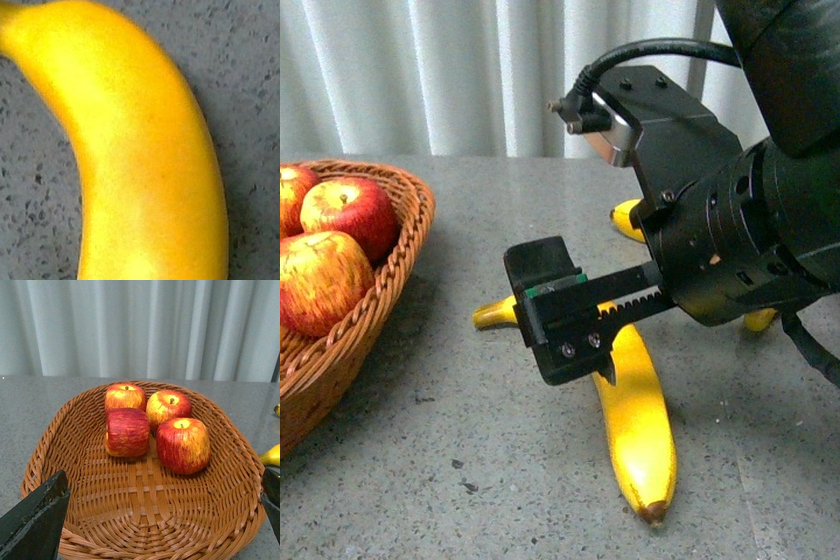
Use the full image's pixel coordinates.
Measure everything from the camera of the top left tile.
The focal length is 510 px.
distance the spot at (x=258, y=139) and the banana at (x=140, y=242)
About 6.2 centimetres
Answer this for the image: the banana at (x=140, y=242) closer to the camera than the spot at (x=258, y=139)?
Yes
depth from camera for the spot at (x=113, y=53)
About 13.2 centimetres
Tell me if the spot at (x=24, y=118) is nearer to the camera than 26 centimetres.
Yes
